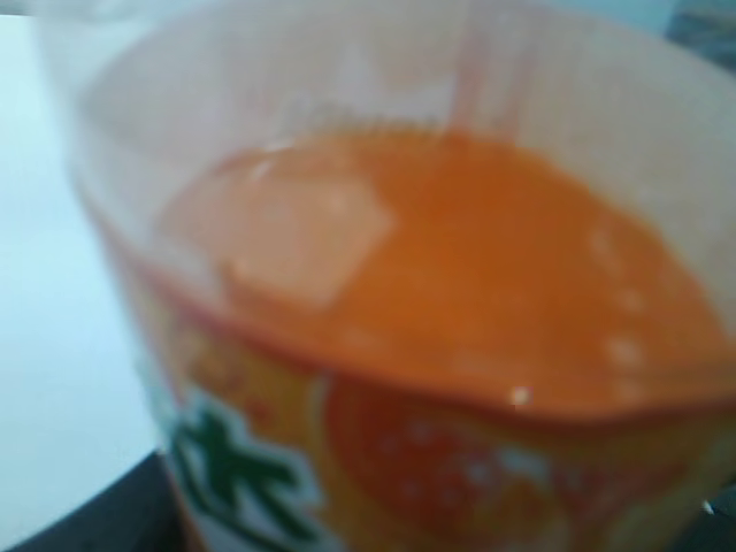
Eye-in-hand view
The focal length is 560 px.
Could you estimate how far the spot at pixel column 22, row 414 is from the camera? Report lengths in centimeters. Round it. 19
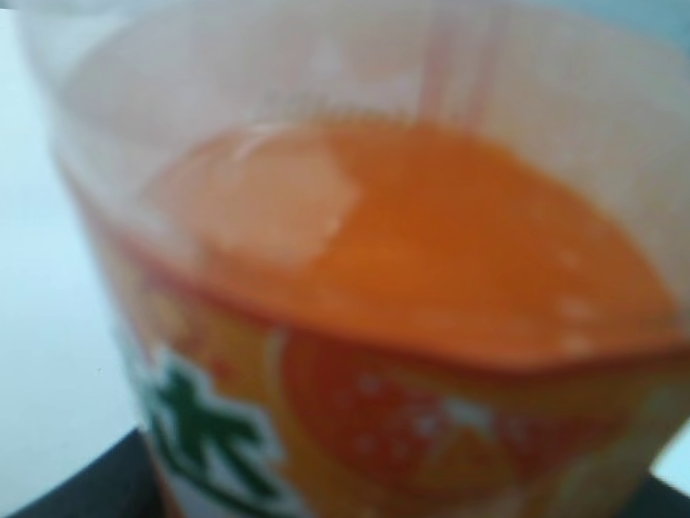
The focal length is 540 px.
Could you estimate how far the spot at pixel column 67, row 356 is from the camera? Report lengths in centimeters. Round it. 21
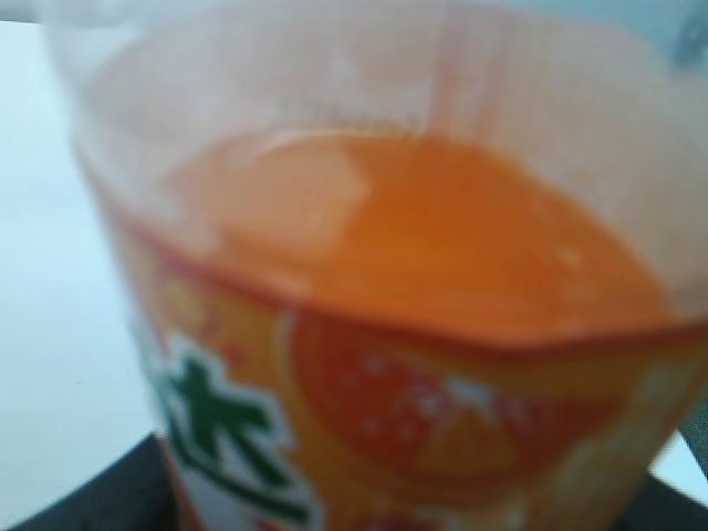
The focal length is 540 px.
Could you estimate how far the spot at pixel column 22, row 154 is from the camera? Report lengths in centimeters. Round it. 33
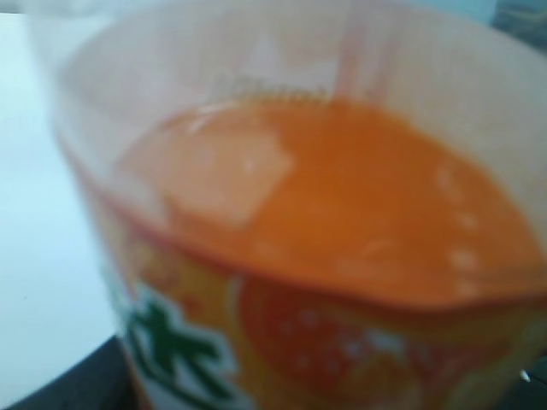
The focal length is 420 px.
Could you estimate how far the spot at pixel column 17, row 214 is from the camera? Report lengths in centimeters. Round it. 24
